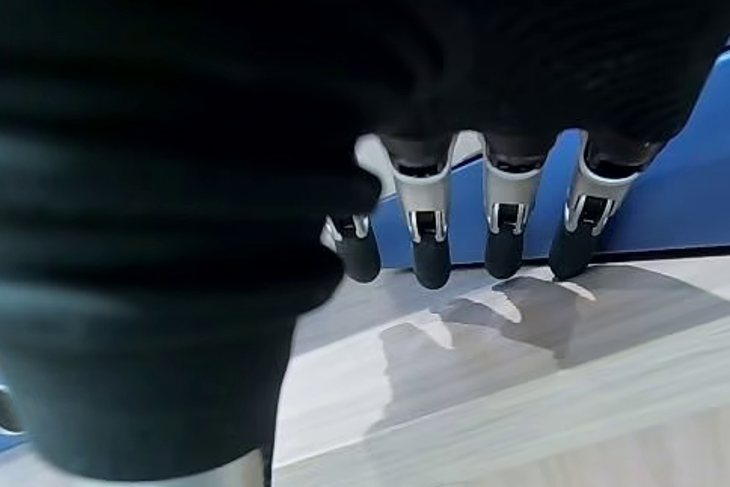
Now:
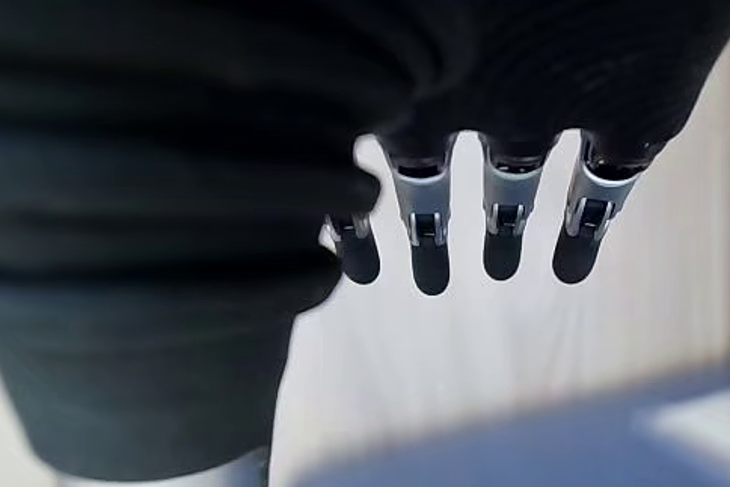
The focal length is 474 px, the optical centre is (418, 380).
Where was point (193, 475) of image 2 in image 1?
on the gripper
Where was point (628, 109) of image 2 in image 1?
on the gripper
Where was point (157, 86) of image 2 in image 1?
on the gripper
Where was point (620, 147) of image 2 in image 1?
on the gripper
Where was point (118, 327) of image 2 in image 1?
on the gripper
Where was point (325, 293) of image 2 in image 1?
on the gripper
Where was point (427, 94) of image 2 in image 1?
on the gripper
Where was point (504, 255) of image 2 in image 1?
on the gripper
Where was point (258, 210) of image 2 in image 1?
on the gripper
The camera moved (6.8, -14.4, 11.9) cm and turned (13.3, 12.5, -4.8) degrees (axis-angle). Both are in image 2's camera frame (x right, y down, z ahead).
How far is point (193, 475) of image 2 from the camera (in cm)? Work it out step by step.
In image 1: it moves with the camera, so can't triangulate
Depth ≈ 6.2 cm
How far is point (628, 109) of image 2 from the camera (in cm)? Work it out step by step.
In image 1: it moves with the camera, so can't triangulate
Depth ≈ 7.8 cm
